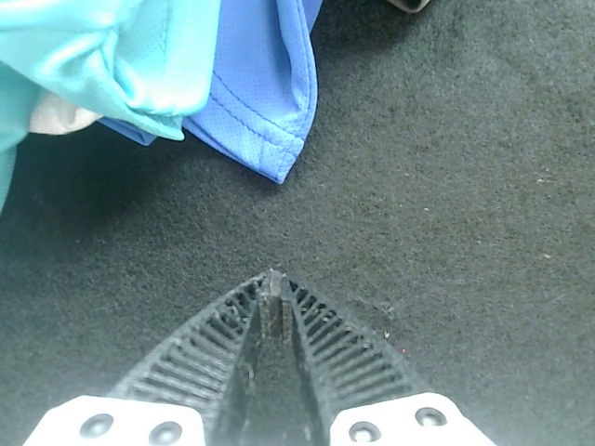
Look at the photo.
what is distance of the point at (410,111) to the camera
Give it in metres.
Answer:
0.15
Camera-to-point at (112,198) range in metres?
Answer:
0.15
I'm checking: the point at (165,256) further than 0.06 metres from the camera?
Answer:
yes
